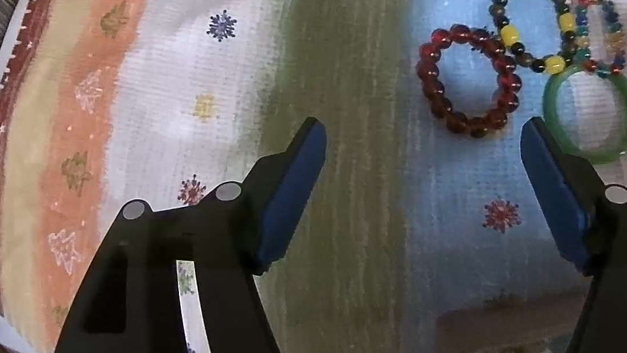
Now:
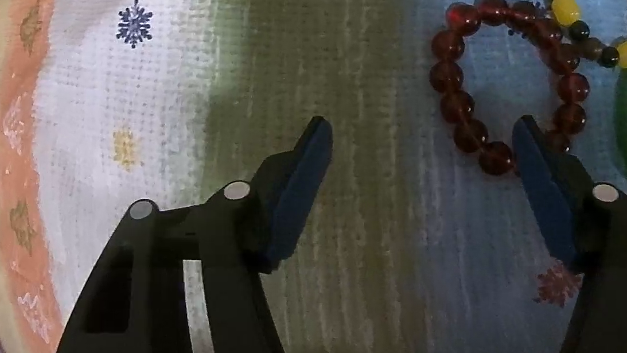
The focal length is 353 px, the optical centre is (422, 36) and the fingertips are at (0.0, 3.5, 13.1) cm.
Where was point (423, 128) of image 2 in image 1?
[412, 103]
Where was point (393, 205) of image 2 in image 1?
[389, 147]
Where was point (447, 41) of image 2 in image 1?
[429, 51]
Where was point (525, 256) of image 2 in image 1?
[475, 191]
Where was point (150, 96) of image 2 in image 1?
[231, 73]
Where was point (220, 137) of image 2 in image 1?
[280, 101]
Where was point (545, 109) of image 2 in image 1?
[494, 96]
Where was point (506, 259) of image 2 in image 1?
[463, 192]
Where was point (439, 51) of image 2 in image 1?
[424, 57]
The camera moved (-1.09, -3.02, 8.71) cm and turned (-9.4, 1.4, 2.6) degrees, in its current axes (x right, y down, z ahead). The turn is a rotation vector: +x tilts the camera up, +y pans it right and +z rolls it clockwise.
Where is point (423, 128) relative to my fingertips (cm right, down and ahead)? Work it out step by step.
Same point in image 1: (412, 103)
Lens distortion: small
Without the rotation = (412, 103) rotated by (9.4, -1.4, -2.6) degrees = (405, 45)
Disparity in y = 45 − 128 = -83 px
Pixels from centre = 45 − 36 = 9 px
Depth = (focal length × move down − pixels from centre × move ahead) ÷ disparity = (353 × (-3.02) − 9 × 8.71) ÷ (-83) = (-1066.06 − 78.39) ÷ (-83) = -1144.45 ÷ (-83) = 13.8 cm
Right of the camera = (x − centre x) × depth ÷ focal length = (423 − 422) × 13.8 ÷ 353 = 0.0 cm
Down from the camera = (y − centre y) × depth ÷ focal length = (128 − 36) × 13.8 ÷ 353 = 3.6 cm
Offset = (right, down, depth) − fingertips = (0.0, 3.6, 13.8) − (0.0, 3.5, 13.1) = (0.0, 0.1, 0.7) cm
Would closing now pinch that exact spot? maybe
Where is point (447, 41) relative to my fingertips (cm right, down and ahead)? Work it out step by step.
Same point in image 1: (429, 51)
Lens distortion: small
Without the rotation = (429, 51) rotated by (9.4, -1.4, -2.6) degrees = (420, -7)
Disparity in y = -7 − 41 = -48 px
Pixels from centre = -7 − 36 = -43 px
Depth = (focal length × move down − pixels from centre × move ahead) ÷ disparity = (353 × (-3.02) − (-43) × 8.71) ÷ (-48) = (-1066.06 − (-374.53)) ÷ (-48) = -691.53 ÷ (-48) = 14.4 cm
Right of the camera = (x − centre x) × depth ÷ focal length = (447 − 422) × 14.4 ÷ 353 = 1.0 cm
Down from the camera = (y − centre y) × depth ÷ focal length = (41 − 36) × 14.4 ÷ 353 = 0.2 cm
Offset = (right, down, depth) − fingertips = (1.0, 0.2, 14.4) − (0.0, 3.5, 13.1) = (1.0, -3.3, 1.3) cm
Would closing now pinch that exact spot? no
